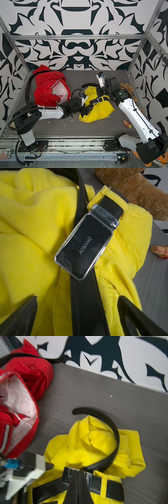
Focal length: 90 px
tcp to the rigid chrome-edged buckle seen at 84,249 along the approach axis, how far
I need it in mm.
Answer:
19 millimeters.
how much up/down does the arm need to go, in the gripper's frame, to face the rigid chrome-edged buckle seen at 84,249 straight on
I need it in mm.
Answer:
46 millimeters up in the wrist view.
What side-to-side motion aligns the claw with the rigid chrome-edged buckle seen at 84,249, in mm?
Answer:
My estimate is 8 millimeters to the right.
